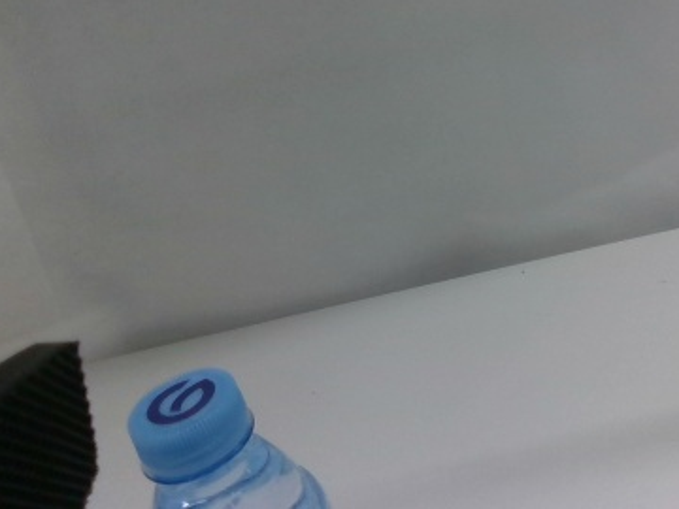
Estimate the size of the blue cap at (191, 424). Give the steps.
Actual size ≈ 2.9 cm
Edges: (138, 451), (242, 399)
Apparent size = √((242 − 138)² + (451 − 399)²) = 116 px
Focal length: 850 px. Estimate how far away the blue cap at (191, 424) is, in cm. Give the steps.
Depth = focal length × actual size ÷ apparent size = 850 × 2.9 ÷ 116 = 21.2 cm
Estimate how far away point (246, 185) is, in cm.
57.6
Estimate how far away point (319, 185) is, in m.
0.579
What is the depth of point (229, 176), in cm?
57.2
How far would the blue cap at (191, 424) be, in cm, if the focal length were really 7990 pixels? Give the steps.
Depth = focal length × actual size ÷ apparent size = 7990 × 2.9 ÷ 116 = 199.8 cm
